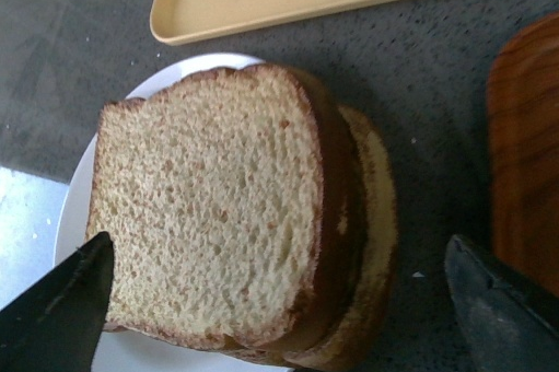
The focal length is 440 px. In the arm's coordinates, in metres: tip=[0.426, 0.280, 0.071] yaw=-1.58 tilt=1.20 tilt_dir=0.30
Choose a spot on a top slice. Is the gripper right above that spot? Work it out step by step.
Top slice: pixel (220, 192)
Going straight down, the gripper lands at: (367, 292)
Error right in the picture ≈ -0.044 m
Error up in the picture ≈ 0.040 m
Picture right, in the arm's axes = (cos(yaw), sin(yaw)) = (cos(-1.58), sin(-1.58)) = (-0.009, -1.000)
Picture up, in the arm's axes = (-sin(yaw), cos(yaw)) = (1.000, -0.009)
Move = error right · picture right + error up · picture up = -0.044 · (-0.009, -1.000) + 0.040 · (1.000, -0.009) = (0.040, 0.044) m
New position = tip + move = (0.426, 0.280) + (0.040, 0.044) = (0.466, 0.324) m
Length of the move = √(0.040² + 0.044²) = 0.059 m
Lined up (within 0.02 m)? 0.059 ≥ 0.02, so no
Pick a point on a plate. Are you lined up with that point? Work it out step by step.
Plate: pixel (140, 370)
Going straight down, the gripper lands at: (367, 292)
Error right in the picture ≈ -0.141 m
Error up in the picture ≈ -0.012 m
Picture right, in the arm's axes = (cos(yaw), sin(yaw)) = (cos(-1.58), sin(-1.58)) = (-0.009, -1.000)
Picture up, in the arm's axes = (-sin(yaw), cos(yaw)) = (1.000, -0.009)
Move = error right · picture right + error up · picture up = -0.141 · (-0.009, -1.000) + (-0.012) · (1.000, -0.009) = (-0.011, 0.141) m
New position = tip + move = (0.426, 0.280) + (-0.011, 0.141) = (0.415, 0.421) m
Length of the move = √((-0.011)² + 0.141²) = 0.141 m
Lined up (within 0.02 m)? 0.141 ≥ 0.02, so no
